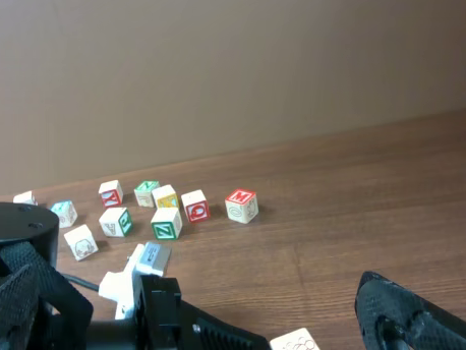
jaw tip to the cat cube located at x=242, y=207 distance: 13.0 in
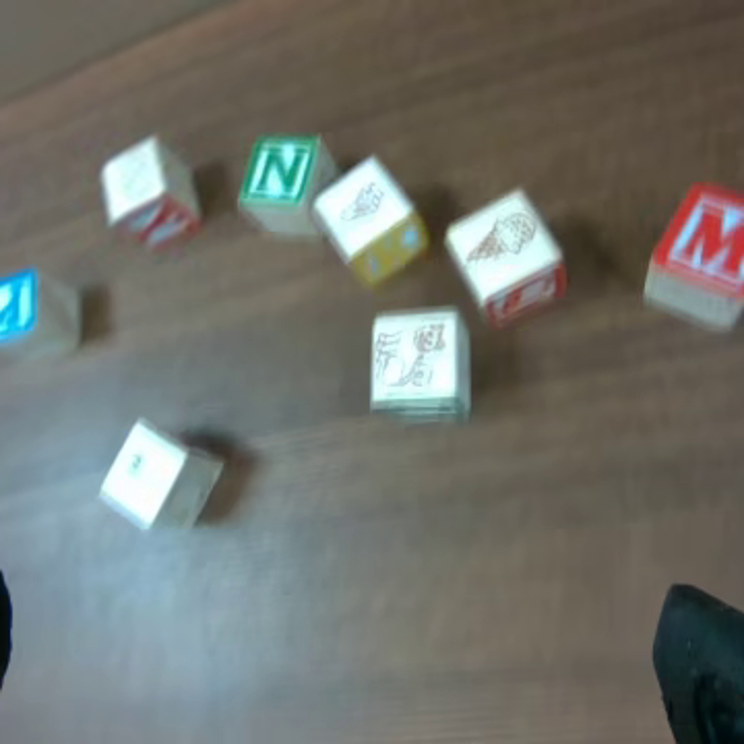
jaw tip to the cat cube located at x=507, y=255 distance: 6.5 in
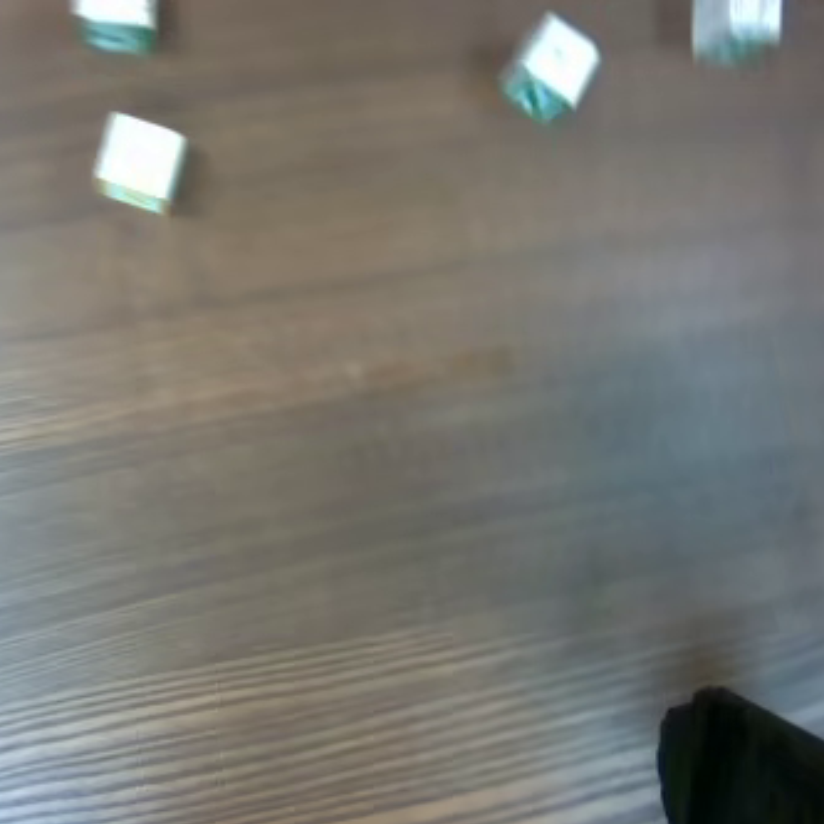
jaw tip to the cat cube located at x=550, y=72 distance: 15.1 in
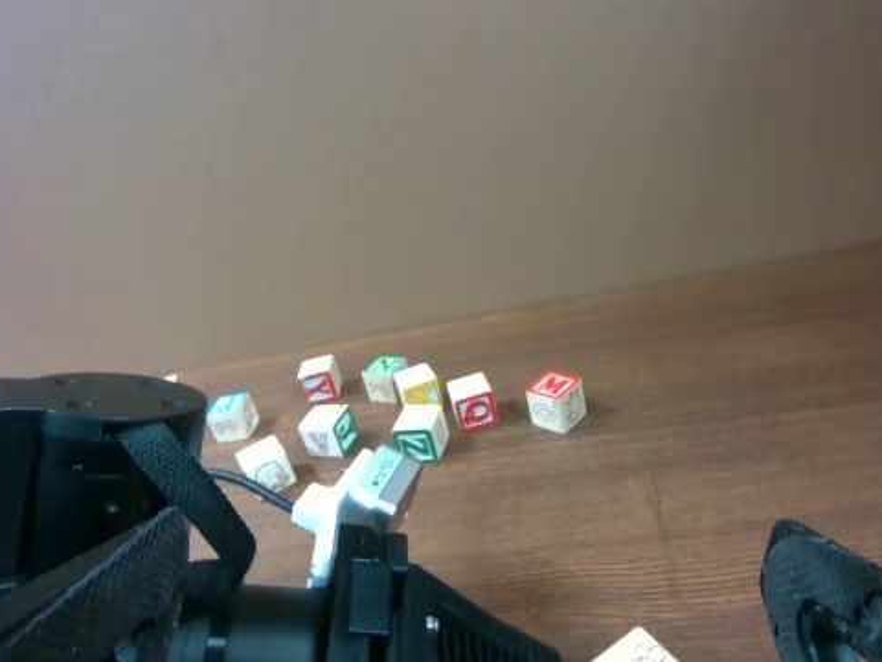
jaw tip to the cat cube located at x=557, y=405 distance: 13.0 in
